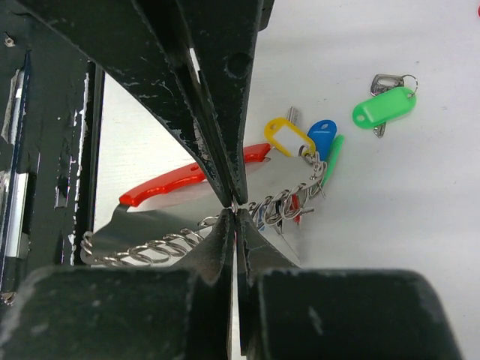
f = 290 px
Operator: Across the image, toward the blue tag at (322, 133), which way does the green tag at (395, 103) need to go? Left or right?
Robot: left
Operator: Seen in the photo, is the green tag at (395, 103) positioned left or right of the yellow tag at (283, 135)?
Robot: right
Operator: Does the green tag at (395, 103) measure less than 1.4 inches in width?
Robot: yes
